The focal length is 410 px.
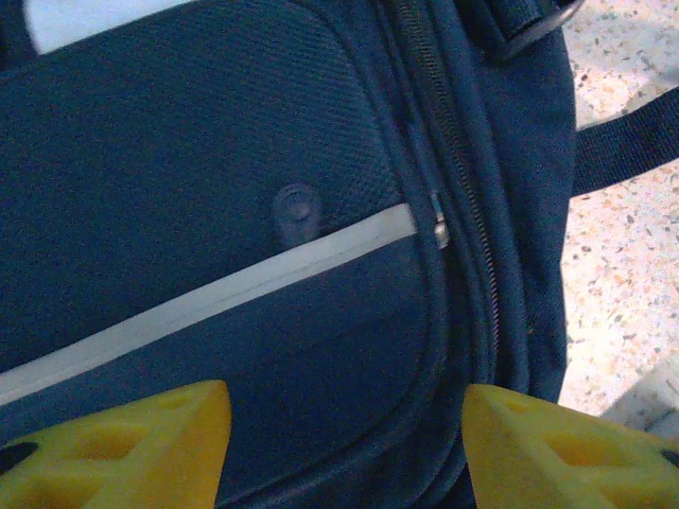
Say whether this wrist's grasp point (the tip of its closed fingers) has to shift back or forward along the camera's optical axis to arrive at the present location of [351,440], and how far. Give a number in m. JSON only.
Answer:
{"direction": "forward", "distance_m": 0.022}

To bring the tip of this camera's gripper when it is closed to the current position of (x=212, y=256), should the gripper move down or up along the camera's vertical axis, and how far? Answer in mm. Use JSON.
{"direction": "up", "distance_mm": 34}

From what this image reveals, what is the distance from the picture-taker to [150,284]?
0.121m

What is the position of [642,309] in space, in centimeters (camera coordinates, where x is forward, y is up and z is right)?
(14.9, -2.0, 11.1)

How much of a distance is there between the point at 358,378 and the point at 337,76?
8.8cm

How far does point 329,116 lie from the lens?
0.397 feet

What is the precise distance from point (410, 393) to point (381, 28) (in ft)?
0.390

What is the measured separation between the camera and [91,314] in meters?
0.123

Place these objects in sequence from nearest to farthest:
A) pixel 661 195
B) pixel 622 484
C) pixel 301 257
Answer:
1. pixel 622 484
2. pixel 301 257
3. pixel 661 195

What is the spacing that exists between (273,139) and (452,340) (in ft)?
0.260

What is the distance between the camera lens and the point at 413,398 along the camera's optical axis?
0.114 meters

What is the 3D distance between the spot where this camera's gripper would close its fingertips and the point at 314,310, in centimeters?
3.0

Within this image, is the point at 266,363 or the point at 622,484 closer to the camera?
the point at 622,484

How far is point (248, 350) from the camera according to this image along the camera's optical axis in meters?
0.117

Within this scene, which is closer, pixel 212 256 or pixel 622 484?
pixel 622 484

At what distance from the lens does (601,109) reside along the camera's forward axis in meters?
0.158

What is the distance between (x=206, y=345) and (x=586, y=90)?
0.167 meters

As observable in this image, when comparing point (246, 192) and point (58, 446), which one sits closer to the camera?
point (58, 446)

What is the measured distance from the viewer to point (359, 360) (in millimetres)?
115

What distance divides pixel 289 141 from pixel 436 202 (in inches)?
1.85

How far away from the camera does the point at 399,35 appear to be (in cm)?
13.8

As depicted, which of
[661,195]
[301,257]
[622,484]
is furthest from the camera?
[661,195]

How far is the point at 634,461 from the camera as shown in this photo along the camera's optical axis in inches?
2.38

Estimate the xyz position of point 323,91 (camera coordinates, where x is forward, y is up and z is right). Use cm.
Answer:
(12.2, 4.8, -0.5)

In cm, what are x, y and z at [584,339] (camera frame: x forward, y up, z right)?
(15.2, -3.2, 9.1)

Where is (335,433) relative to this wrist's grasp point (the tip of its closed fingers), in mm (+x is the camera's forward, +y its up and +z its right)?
(22, -16, -2)

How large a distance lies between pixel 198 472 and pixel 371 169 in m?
0.085
